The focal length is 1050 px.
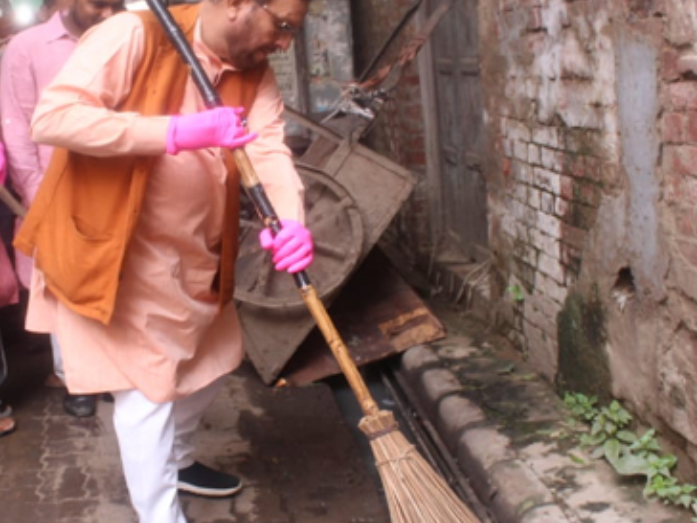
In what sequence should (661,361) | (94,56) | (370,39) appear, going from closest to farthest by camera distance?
(94,56), (661,361), (370,39)

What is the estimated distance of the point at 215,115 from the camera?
2.65 metres

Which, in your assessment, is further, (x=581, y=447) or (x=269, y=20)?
(x=581, y=447)

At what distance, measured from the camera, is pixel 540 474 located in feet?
11.3

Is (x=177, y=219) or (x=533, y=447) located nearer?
(x=177, y=219)

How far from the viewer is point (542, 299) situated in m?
4.26

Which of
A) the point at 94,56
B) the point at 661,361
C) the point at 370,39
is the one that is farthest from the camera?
the point at 370,39

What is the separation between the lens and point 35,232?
9.93 feet

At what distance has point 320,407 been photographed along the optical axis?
15.5 ft

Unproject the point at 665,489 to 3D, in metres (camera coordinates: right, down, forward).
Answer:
(0.92, 0.66, 3.17)

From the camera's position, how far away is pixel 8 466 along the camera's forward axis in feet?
13.3

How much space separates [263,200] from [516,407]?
64.9 inches

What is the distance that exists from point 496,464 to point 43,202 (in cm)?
170

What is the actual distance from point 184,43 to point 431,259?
3.51 m

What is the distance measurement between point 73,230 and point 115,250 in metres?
0.14

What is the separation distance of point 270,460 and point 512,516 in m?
1.15

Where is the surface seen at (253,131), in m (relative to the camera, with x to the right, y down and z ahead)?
(-0.28, -0.38, 3.09)

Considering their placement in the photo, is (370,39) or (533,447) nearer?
(533,447)

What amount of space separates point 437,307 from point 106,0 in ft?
7.63

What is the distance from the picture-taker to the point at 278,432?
4404 mm

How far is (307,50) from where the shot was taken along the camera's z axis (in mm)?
7364

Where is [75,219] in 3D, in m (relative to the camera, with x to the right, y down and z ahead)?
(-0.75, -0.12, 2.85)

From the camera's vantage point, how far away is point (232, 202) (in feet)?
10.2
